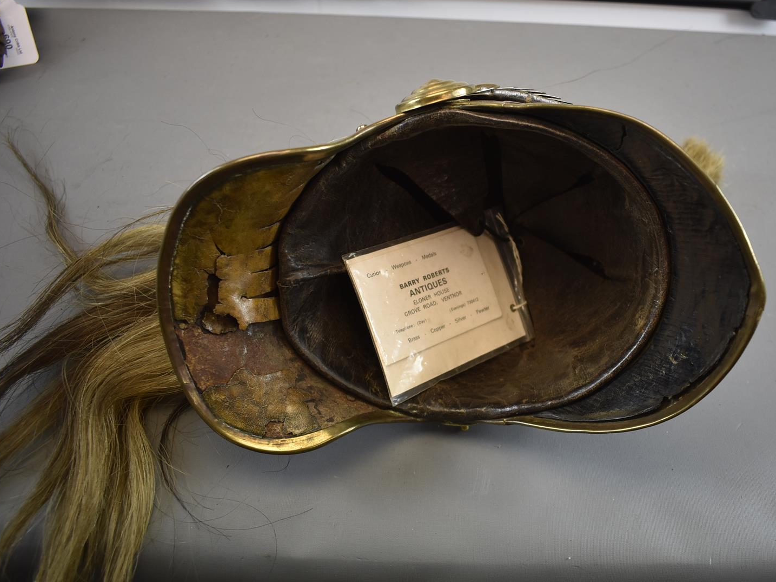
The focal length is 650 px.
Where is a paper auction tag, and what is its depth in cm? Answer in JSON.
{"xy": [434, 305], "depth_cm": 39.2}
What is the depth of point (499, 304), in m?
0.419
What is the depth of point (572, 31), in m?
0.543
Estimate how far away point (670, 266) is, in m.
0.354
